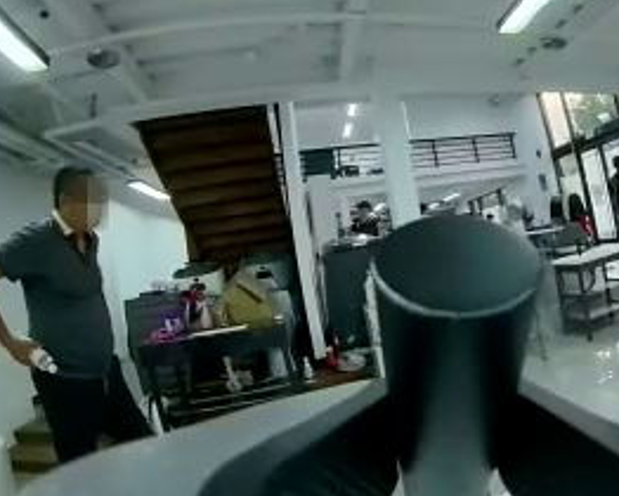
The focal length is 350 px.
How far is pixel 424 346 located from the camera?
0.209ft

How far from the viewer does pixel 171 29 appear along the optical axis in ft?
6.453

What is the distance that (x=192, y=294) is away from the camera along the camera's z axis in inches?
122.17

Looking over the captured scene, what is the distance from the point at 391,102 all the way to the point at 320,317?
6.604 feet

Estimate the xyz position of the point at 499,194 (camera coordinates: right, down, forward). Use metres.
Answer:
(3.290, -0.918, 5.569)

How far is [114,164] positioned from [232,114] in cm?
167.8

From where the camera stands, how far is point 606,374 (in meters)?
1.908

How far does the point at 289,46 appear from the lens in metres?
2.639

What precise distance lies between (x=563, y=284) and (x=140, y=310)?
383.1cm

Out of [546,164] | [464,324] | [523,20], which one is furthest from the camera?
[546,164]

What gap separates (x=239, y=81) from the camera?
2968 millimetres

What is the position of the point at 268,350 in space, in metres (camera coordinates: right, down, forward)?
(-0.366, 0.859, 3.089)

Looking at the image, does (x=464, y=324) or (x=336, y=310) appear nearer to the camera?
(x=464, y=324)

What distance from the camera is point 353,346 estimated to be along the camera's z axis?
305.7 cm

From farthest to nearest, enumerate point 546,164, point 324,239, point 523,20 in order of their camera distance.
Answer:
point 546,164, point 324,239, point 523,20

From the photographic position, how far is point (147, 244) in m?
6.086

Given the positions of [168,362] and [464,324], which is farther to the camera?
[168,362]

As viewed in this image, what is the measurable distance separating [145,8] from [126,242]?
13.071 ft

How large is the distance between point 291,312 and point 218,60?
2291 mm

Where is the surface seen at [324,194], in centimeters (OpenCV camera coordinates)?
(16.6, -62.7, 425.7)

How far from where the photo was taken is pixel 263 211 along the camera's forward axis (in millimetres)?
4550

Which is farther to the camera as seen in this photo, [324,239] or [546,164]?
[546,164]

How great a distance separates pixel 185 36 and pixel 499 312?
2.975 m
